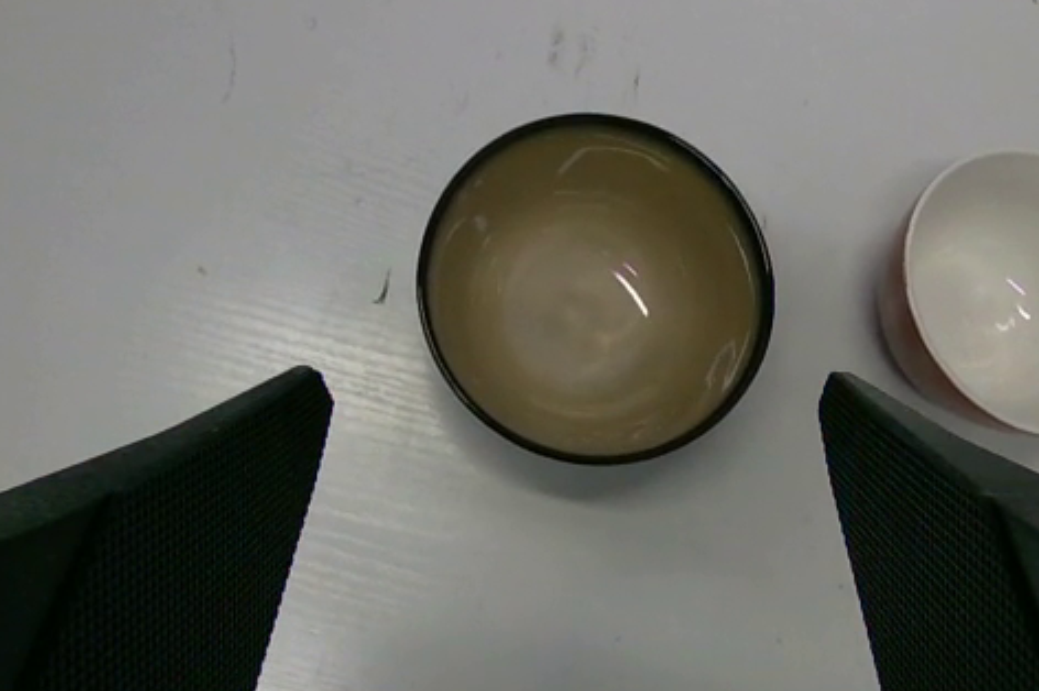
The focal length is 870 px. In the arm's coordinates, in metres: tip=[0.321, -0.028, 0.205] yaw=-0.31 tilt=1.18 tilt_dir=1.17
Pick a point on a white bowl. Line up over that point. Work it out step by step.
White bowl: pixel (1035, 280)
Going straight down, the gripper lands at: (486, 470)
Error right in the picture ≈ 0.235 m
Error up in the picture ≈ 0.086 m
Picture right, in the arm's axes = (cos(yaw), sin(yaw)) = (cos(-0.31), sin(-0.31)) = (0.952, -0.305)
Picture up, in the arm's axes = (-sin(yaw), cos(yaw)) = (0.305, 0.952)
Move = error right * picture right + error up * picture up = 0.235 * (0.952, -0.305) + 0.086 * (0.305, 0.952) = (0.250, 0.010) m
Goal = tip + move = (0.321, -0.028) + (0.250, 0.010) = (0.571, -0.018) m
Length of the move = sqrt(0.250^2 + 0.010^2) = 0.250 m
Already lined up (within 0.02 m)? 0.250 >= 0.02, so no
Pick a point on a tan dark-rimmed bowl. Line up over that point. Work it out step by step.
Tan dark-rimmed bowl: pixel (595, 273)
Going straight down, the gripper lands at: (486, 470)
Error right in the picture ≈ 0.039 m
Error up in the picture ≈ 0.076 m
Picture right, in the arm's axes = (cos(yaw), sin(yaw)) = (cos(-0.31), sin(-0.31)) = (0.952, -0.305)
Picture up, in the arm's axes = (-sin(yaw), cos(yaw)) = (0.305, 0.952)
Move = error right * picture right + error up * picture up = 0.039 * (0.952, -0.305) + 0.076 * (0.305, 0.952) = (0.060, 0.060) m
Goal = tip + move = (0.321, -0.028) + (0.060, 0.060) = (0.381, 0.032) m
Length of the move = sqrt(0.060^2 + 0.060^2) = 0.085 m
Already lined up (within 0.02 m)? 0.085 >= 0.02, so no
